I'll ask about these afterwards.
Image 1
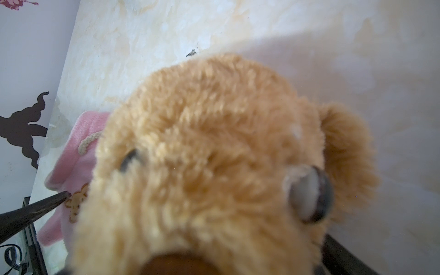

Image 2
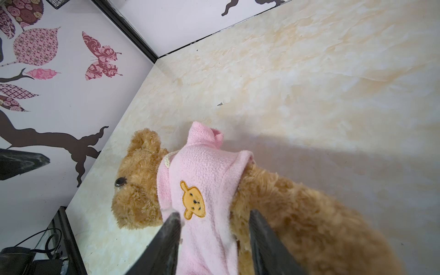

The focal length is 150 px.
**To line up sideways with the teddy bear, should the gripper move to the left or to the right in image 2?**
left

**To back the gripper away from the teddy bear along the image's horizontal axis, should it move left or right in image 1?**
right

